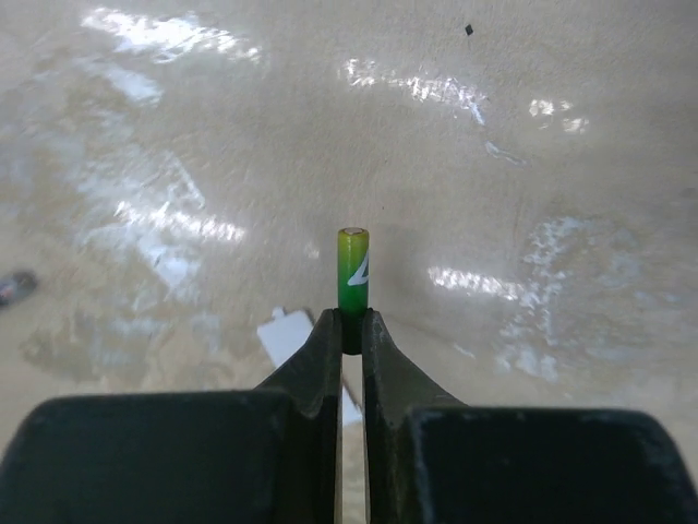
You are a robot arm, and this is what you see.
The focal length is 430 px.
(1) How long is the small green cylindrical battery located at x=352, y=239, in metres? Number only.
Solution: 0.041
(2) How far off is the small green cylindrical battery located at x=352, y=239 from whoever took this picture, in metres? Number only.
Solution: 0.128
